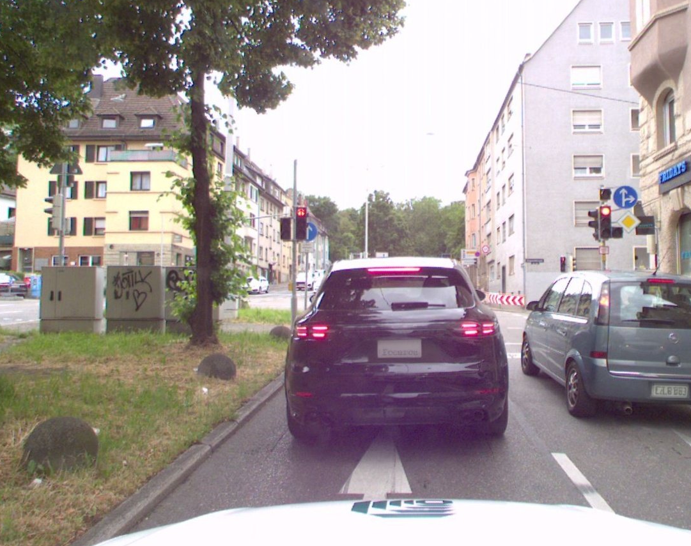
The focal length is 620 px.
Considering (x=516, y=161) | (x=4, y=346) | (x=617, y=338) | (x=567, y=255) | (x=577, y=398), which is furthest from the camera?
(x=516, y=161)

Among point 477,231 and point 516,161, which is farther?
point 477,231

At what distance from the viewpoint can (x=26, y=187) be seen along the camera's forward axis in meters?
10.1

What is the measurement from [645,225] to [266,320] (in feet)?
35.7

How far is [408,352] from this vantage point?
5.02 m

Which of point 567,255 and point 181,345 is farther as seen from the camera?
point 567,255

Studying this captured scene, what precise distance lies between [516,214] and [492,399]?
117ft

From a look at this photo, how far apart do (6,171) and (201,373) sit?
14.6 ft

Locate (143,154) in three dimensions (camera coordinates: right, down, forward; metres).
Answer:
(-15.26, -9.04, 48.81)

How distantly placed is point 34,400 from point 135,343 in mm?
4351

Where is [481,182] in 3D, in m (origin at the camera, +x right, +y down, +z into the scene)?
(13.41, -8.76, 59.52)

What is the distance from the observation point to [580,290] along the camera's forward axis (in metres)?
7.04

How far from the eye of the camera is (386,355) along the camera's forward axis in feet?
16.5

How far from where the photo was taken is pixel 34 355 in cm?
977

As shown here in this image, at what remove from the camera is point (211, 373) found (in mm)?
8003

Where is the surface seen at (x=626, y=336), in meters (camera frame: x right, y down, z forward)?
(2.84, 0.63, 6.03)

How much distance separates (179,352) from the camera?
9.88m

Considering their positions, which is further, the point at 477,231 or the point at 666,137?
the point at 477,231

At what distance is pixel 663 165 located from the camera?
51.9 feet

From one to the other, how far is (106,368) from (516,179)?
34.4 meters

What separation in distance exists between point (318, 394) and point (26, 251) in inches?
2170

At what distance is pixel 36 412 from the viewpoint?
5679 millimetres

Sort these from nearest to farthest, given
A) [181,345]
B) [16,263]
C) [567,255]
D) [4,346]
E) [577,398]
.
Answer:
[577,398] < [181,345] < [4,346] < [567,255] < [16,263]
